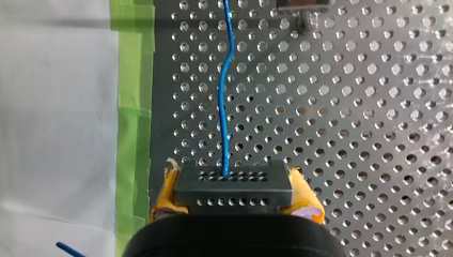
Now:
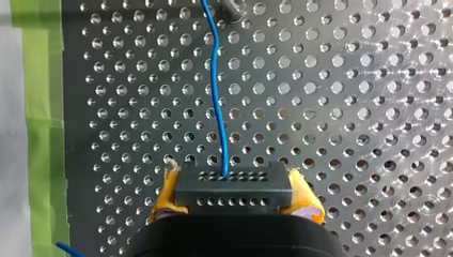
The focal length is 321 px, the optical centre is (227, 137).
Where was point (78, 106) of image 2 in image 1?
[164, 99]
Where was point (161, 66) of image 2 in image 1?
[239, 68]
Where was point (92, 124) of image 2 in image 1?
[175, 115]
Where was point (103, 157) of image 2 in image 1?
[182, 143]
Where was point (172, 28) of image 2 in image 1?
[250, 36]
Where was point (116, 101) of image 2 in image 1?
[198, 96]
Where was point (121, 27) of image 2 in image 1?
[206, 34]
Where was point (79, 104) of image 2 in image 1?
[165, 97]
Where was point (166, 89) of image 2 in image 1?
[241, 88]
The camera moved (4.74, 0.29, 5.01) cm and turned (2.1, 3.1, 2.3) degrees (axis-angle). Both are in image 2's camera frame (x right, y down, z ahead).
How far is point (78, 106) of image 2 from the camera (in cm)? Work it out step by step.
Match in image 1: (164, 99)
Lens distortion: small
With the camera's turn undone = (164, 99) rotated by (-2.1, -3.1, -2.3) degrees = (145, 113)
Parallax in x = 145 - 78 = 67 px
Pixels from centre = 145 - 227 = -82 px
Depth = (focal length * move right - pixels from centre * move ahead) / parallax = (321 * 4.74 - (-82) * 5.01) / 67 = (1521.54 - (-410.82)) / 67 = 1932.36 / 67 = 28.8 cm
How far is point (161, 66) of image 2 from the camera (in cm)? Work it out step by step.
Match in image 1: (239, 68)
Lens distortion: small
With the camera's turn undone = (239, 68) rotated by (-2.1, -3.1, -2.3) degrees = (219, 80)
Parallax in x = 219 - 161 = 58 px
Pixels from centre = 219 - 227 = -8 px
Depth = (focal length * move right - pixels from centre * move ahead) / parallax = (321 * 4.74 - (-8) * 5.01) / 58 = (1521.54 - (-40.08)) / 58 = 1561.62 / 58 = 26.9 cm
